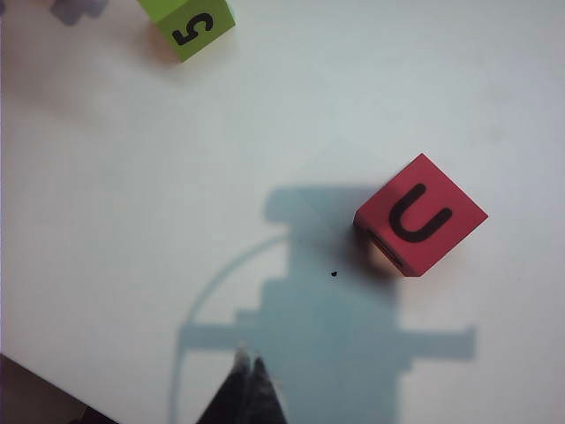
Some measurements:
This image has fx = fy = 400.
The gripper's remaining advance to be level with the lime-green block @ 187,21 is 24.6 centimeters.
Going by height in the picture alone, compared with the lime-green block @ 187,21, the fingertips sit lower.
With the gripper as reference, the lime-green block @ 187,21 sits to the left.
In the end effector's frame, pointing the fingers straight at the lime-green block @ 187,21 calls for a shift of 6.6 centimeters to the left and 4.7 centimeters up.
